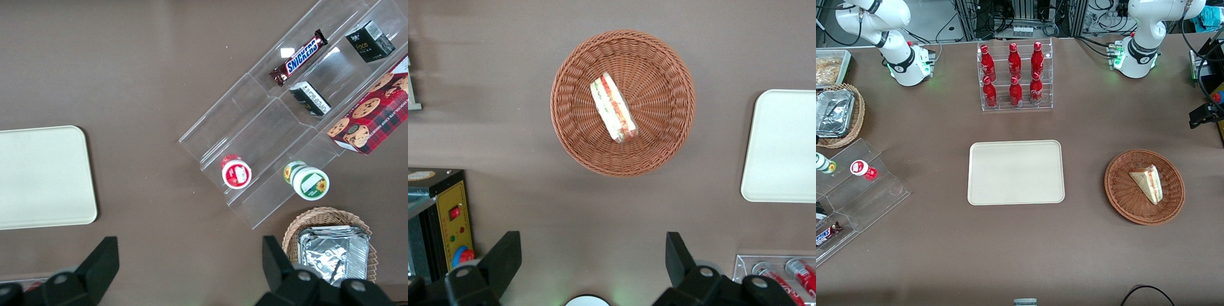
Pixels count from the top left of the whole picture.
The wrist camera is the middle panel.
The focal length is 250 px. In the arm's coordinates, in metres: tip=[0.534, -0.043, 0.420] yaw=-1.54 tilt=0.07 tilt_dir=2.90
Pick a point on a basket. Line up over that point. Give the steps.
Basket: at (663, 146)
Spot straight below the gripper: (610, 137)
Offset right in the picture ≈ 0.115 m
Offset up in the picture ≈ -0.019 m
Picture right, in the arm's axes = (cos(yaw), sin(yaw)) = (cos(-1.54), sin(-1.54)) = (0.031, -1.000)
Picture up, in the arm's axes = (-sin(yaw), cos(yaw)) = (1.000, 0.031)
Move = offset right × picture right + offset up × picture up = 0.115 × (0.031, -1.000) + (-0.019) × (1.000, 0.031) = (-0.015, -0.116) m
New position = tip + move = (0.534, -0.043) + (-0.015, -0.116) = (0.519, -0.159) m
Length of the move = √((-0.015)² + (-0.116)²) = 0.117 m
Already lined up (within 0.02 m)? 0.117 ≥ 0.02, so no
